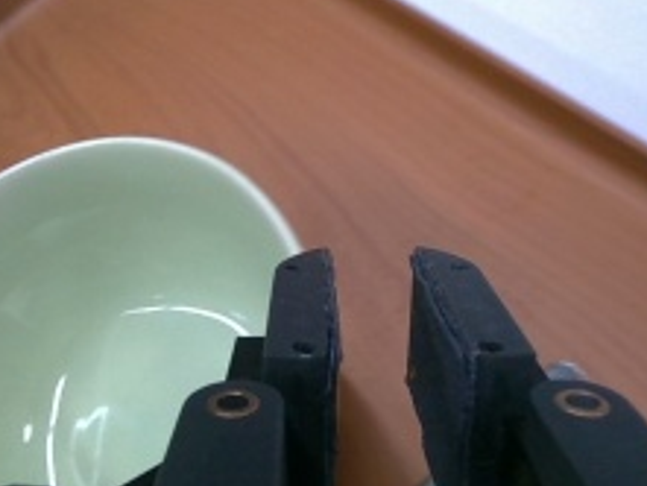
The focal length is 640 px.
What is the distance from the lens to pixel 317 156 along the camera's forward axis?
0.218 meters

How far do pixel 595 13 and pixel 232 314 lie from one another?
15.9 cm

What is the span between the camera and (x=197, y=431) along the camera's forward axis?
6.5cm

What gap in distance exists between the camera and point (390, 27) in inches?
9.15

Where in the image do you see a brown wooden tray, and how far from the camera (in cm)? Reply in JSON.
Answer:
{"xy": [604, 206], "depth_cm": 18.3}

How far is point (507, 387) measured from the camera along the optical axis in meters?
0.076

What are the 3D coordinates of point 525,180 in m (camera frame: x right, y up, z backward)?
(0.061, 0.019, -0.194)

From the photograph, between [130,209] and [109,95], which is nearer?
[130,209]

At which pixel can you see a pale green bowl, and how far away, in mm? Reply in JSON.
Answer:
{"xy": [36, 364], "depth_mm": 179}

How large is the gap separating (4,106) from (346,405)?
0.205 m

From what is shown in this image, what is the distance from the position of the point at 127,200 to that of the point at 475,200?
0.102 metres

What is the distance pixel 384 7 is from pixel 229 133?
7.2 centimetres

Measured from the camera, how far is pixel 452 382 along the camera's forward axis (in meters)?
0.081

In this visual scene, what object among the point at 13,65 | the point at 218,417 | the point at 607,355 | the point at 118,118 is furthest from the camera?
the point at 13,65

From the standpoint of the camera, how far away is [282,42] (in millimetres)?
248

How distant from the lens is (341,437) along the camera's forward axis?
17.2 cm

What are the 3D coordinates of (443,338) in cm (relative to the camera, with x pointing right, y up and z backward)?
(1.6, -1.3, -8.5)

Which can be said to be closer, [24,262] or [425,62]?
[24,262]

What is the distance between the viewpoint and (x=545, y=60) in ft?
0.705
